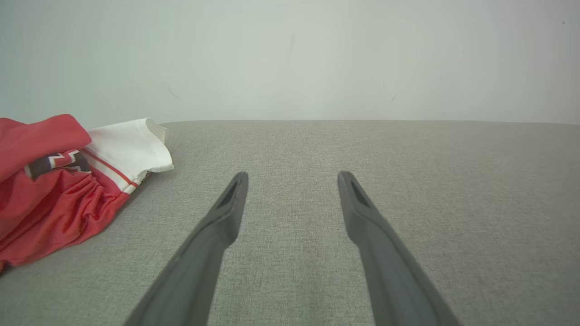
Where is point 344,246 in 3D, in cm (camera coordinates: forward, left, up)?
(19.4, -4.8, -6.6)

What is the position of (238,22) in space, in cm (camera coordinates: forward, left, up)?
(49.1, 11.8, 34.5)

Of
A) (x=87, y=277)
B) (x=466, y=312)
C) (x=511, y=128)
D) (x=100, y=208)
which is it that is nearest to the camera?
(x=466, y=312)

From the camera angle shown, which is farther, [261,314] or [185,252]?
[261,314]

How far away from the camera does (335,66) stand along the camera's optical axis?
0.54 meters

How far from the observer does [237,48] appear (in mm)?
519

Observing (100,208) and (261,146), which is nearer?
(100,208)

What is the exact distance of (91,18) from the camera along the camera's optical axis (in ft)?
1.57

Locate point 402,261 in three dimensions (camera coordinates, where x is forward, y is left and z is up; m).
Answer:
(0.063, -0.033, -0.026)

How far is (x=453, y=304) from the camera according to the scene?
0.16 metres

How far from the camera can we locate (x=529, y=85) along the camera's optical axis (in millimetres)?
550

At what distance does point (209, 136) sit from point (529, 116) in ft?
2.84

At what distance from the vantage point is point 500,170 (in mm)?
274

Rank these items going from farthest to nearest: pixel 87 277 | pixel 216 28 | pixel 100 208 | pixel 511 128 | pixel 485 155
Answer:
pixel 216 28
pixel 511 128
pixel 485 155
pixel 100 208
pixel 87 277

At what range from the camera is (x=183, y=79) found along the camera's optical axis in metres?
0.56

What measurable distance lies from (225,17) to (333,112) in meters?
0.35

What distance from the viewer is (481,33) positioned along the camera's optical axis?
19.38 inches

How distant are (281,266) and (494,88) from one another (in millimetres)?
737

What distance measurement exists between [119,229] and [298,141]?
0.25 m

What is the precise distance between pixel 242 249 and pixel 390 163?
0.708 ft

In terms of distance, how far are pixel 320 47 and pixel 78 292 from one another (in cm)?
58.7

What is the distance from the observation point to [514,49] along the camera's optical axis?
50.6 centimetres

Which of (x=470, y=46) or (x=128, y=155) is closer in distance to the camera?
(x=128, y=155)
